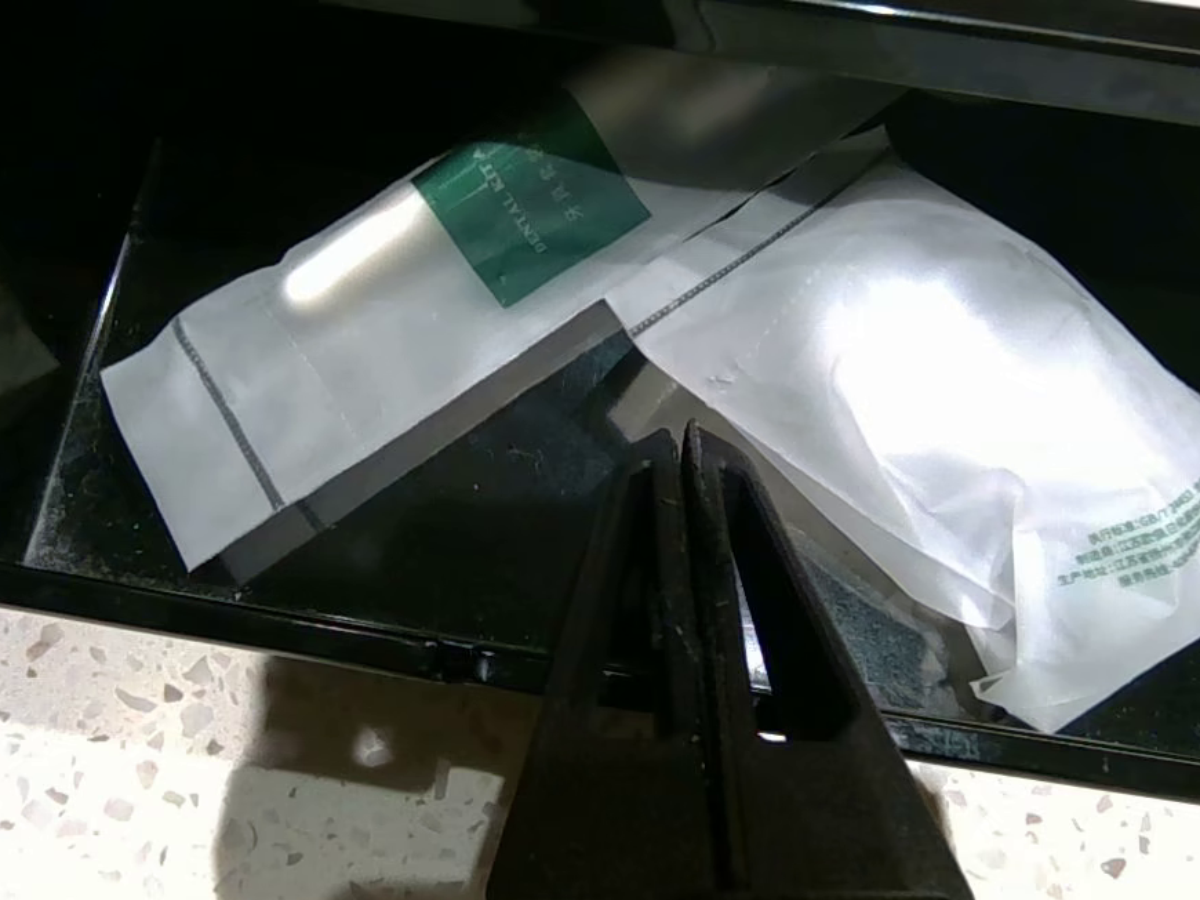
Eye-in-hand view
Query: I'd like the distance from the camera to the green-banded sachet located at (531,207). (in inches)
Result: 5.5 in
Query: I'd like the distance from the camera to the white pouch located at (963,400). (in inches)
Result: 4.8 in
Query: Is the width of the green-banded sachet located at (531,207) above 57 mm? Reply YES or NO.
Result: NO
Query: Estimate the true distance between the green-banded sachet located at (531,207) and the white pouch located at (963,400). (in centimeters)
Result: 7.0 cm
